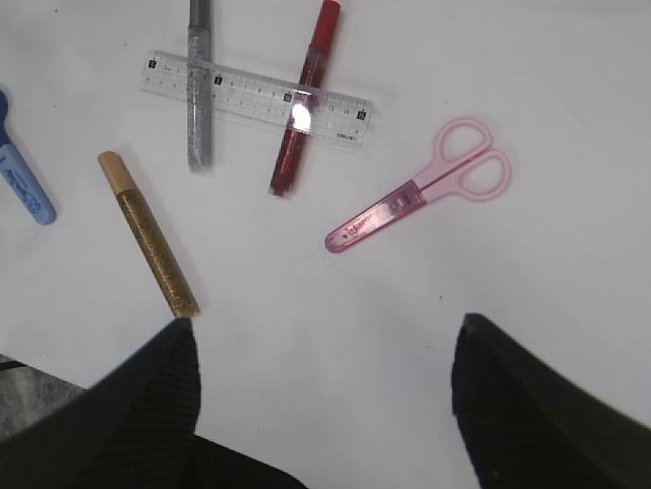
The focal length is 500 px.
(1) To move the pink scissors toward the frame edge it is already nearest, should the wrist yaw left or right?
Solution: left
(2) To centre the pink scissors in the photo, should the pink scissors be slid right or left, as seen from the camera?
Solution: left
